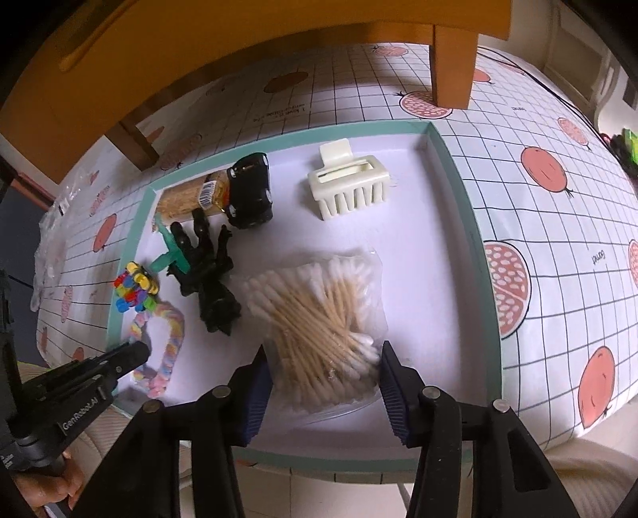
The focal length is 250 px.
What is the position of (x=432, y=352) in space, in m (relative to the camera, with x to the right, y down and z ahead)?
(0.070, 0.048, 0.137)

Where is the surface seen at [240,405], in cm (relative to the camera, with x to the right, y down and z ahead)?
(-2.6, 4.3, 7.0)

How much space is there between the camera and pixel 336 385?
99 millimetres

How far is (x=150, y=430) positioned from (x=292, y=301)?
0.082 m

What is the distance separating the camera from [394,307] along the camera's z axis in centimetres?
15.1

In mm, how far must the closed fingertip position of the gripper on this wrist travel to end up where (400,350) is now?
51

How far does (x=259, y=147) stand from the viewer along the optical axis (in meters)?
0.202

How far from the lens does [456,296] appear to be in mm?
144

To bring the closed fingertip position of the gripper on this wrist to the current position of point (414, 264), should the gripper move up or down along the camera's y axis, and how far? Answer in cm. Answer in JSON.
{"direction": "up", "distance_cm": 4.4}

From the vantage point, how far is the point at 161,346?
173 millimetres

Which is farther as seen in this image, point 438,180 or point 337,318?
point 438,180

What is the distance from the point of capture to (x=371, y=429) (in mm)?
125

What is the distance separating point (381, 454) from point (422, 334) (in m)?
0.080

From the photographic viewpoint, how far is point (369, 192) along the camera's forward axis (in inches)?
6.61

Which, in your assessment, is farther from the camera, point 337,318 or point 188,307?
point 188,307

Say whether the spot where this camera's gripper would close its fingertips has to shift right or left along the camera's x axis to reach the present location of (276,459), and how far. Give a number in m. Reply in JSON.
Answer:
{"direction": "left", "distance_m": 0.027}

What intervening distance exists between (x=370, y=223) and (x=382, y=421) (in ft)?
0.442

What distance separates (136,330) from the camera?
0.173m

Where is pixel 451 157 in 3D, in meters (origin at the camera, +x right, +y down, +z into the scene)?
(0.101, -0.091, 0.153)

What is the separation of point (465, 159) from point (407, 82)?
16.6 centimetres

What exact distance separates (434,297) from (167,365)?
20.4cm

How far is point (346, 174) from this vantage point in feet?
0.540

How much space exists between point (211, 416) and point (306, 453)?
0.094 m

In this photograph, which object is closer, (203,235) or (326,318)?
(326,318)

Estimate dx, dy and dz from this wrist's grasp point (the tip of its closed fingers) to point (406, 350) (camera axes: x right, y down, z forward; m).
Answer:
(0.052, 0.009, 0.011)
